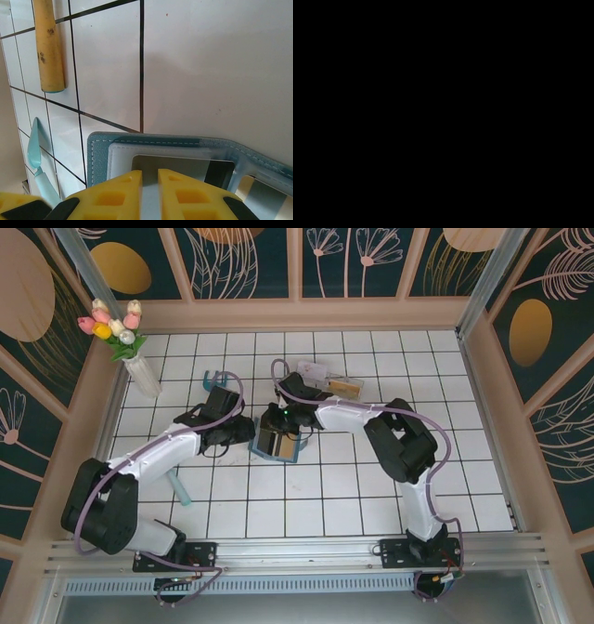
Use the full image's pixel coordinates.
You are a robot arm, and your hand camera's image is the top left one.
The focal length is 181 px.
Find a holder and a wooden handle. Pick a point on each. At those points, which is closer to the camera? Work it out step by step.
Holder: pixel (98, 156), depth ≈ 9.2 cm
Wooden handle: pixel (48, 45), depth ≈ 18.9 cm
Comparison: 9.2 < 18.9
Closer to the camera: holder
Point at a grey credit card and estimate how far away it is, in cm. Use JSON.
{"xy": [183, 166], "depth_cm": 9.5}
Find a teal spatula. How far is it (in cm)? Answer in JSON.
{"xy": [37, 152], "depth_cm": 28.7}
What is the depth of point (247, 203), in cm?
8.6
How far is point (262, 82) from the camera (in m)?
0.084
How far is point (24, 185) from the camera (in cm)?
52.9
